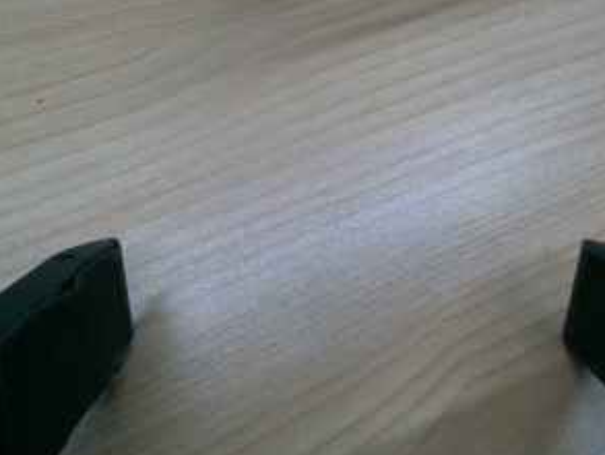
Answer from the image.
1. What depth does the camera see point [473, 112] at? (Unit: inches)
5.0 inches
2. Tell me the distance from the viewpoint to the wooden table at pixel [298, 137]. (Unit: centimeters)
12.2 centimeters
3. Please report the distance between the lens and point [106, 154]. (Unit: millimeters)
120 millimeters
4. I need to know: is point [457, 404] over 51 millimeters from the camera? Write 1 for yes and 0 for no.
1
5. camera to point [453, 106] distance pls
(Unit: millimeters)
127 millimeters
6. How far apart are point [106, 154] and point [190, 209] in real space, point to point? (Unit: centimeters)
3.0 centimeters
